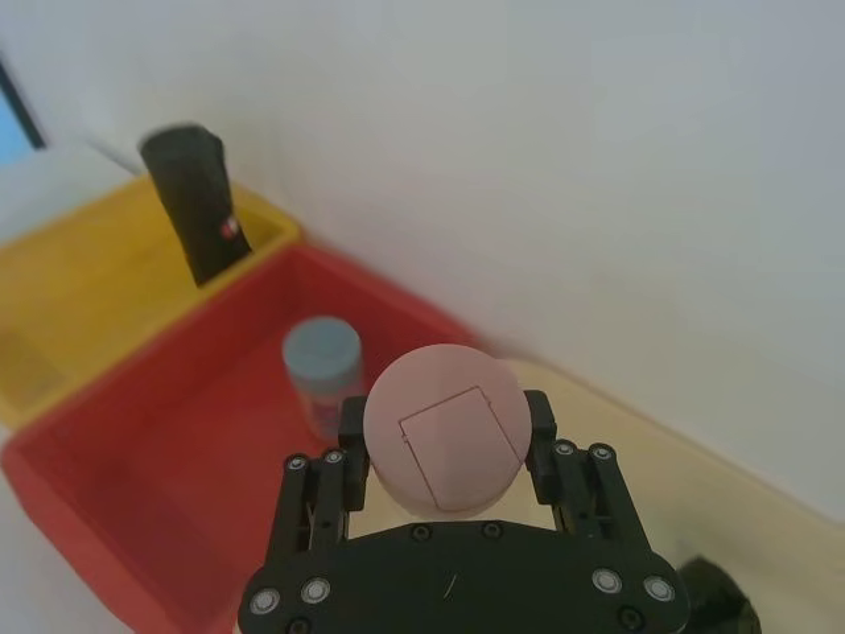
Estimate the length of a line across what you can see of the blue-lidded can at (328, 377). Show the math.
Actual size ≈ 4.2 cm
Opposite edges: (299, 390), (361, 363)
Size in the image = sqrt((361 - 299)^2 + (390 - 363)^2) = 68 px
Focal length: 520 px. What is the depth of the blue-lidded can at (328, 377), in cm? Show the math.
Depth = focal length * actual size / size in the image = 520 * 4.2 / 68 = 32.1 cm
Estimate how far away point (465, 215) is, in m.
0.318
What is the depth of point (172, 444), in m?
0.367
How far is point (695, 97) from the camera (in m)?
0.199
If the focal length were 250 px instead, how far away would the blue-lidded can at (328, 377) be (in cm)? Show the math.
Depth = focal length * actual size / size in the image = 250 * 4.2 / 68 = 15.4 cm
